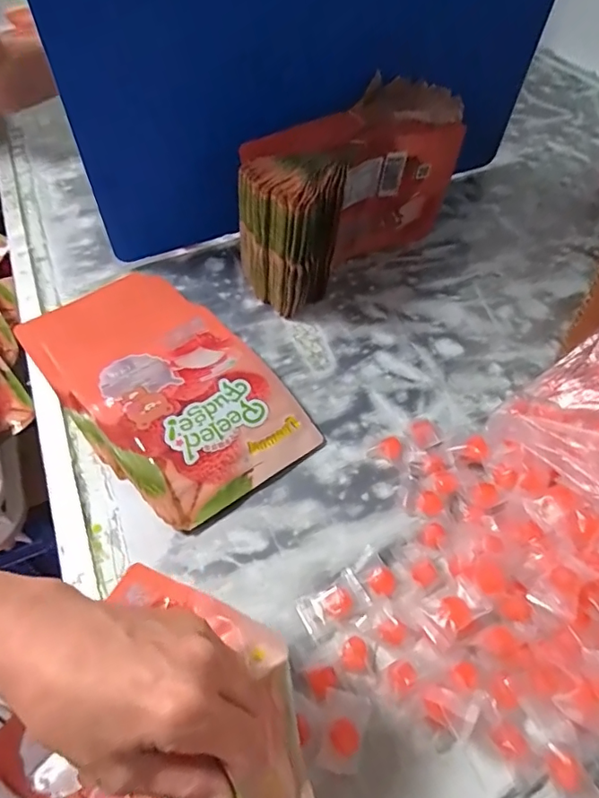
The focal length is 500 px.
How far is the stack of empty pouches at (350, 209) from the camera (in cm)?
60.5
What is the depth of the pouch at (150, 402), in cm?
52.1
